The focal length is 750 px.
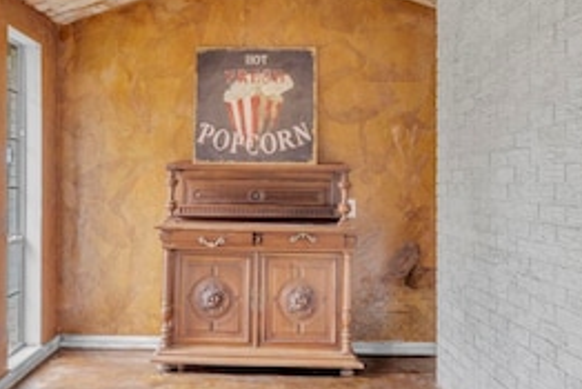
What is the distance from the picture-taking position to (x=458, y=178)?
472cm

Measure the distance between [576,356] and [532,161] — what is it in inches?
35.6

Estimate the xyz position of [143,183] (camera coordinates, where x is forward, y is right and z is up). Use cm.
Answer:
(609, -122, 9)

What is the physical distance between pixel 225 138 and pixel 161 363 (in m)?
1.82

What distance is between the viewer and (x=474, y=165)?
440 cm

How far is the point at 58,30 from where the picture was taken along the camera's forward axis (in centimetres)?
599

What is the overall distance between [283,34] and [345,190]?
1374 millimetres

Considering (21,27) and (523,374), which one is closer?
(523,374)

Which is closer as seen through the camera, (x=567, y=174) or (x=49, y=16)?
(x=567, y=174)

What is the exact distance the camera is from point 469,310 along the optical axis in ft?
14.7

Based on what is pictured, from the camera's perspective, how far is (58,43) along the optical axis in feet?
19.7

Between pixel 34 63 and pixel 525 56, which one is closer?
pixel 525 56

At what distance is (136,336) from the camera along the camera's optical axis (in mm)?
6119

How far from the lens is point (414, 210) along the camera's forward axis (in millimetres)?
6132

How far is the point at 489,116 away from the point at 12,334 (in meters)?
3.70

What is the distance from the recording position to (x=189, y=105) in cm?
604

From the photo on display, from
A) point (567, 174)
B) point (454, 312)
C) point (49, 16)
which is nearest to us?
point (567, 174)

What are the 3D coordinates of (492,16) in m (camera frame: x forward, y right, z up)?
(4.05, 1.04, 0.94)

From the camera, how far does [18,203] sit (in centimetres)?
555

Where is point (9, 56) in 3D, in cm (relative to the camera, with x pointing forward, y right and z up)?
(539, -208, 102)

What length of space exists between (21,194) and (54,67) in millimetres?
1081

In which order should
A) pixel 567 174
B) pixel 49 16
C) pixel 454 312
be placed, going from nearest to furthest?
pixel 567 174
pixel 454 312
pixel 49 16

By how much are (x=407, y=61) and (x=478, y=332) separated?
8.40ft
